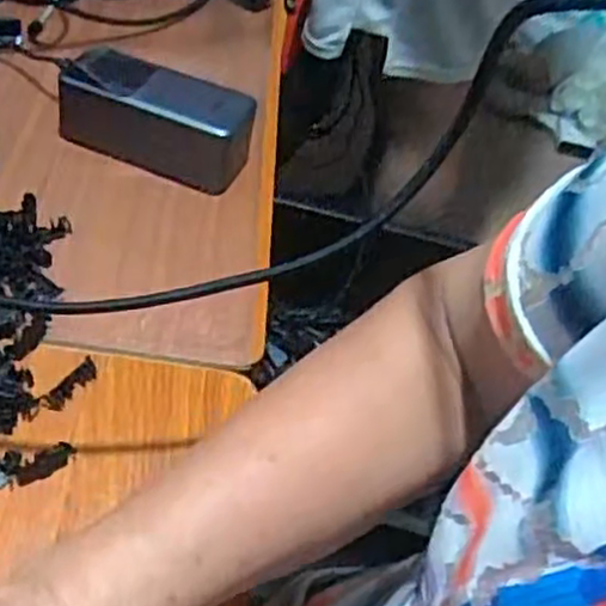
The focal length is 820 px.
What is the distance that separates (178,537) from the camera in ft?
0.926

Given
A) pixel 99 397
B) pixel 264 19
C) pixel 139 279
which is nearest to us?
pixel 99 397

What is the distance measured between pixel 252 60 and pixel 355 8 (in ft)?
0.750

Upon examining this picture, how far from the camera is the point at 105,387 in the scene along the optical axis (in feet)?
1.416

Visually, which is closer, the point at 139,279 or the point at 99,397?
the point at 99,397

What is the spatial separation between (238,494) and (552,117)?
1709mm

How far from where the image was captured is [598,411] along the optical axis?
0.899 ft

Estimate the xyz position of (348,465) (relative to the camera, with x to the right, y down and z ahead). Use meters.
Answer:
(0.016, 0.063, 0.325)

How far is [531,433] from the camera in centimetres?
28.4

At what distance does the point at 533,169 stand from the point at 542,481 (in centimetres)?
163.6

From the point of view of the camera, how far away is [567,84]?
6.215 ft

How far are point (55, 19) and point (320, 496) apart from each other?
48.7 cm

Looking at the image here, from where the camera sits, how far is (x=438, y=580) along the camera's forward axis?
0.987 ft

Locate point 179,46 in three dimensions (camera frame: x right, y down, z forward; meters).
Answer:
(-0.109, -0.222, 0.708)

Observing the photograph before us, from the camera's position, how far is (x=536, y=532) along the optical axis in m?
0.261

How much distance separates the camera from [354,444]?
1.078 feet

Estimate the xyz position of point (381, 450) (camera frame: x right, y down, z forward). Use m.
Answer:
(0.029, 0.058, 0.333)

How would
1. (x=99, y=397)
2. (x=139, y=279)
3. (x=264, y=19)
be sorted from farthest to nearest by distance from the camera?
1. (x=264, y=19)
2. (x=139, y=279)
3. (x=99, y=397)

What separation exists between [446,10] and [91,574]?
32.64 inches

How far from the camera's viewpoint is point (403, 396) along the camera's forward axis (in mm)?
340

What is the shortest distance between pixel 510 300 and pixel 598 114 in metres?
1.692
